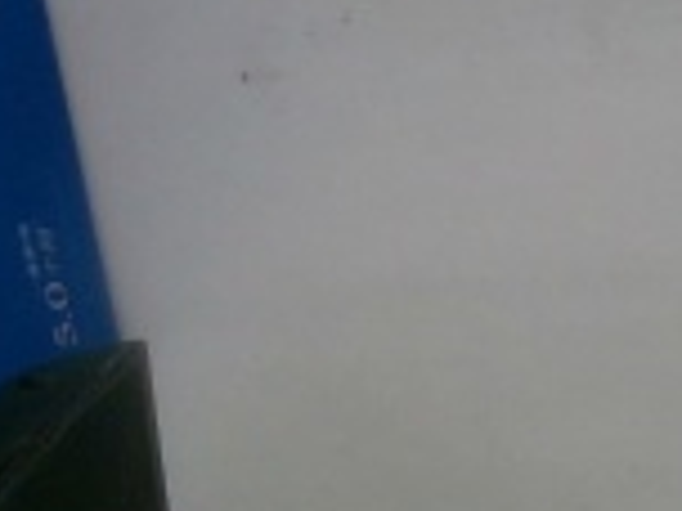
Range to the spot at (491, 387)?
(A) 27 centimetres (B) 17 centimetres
(A)
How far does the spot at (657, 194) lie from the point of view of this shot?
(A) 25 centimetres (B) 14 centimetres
(A)
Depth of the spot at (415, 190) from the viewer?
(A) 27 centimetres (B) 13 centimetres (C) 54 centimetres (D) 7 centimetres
(A)
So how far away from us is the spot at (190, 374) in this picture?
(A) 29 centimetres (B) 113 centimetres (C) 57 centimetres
(A)
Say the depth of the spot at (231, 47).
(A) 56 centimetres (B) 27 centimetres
(B)
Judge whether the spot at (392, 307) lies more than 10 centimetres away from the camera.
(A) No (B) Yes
(B)
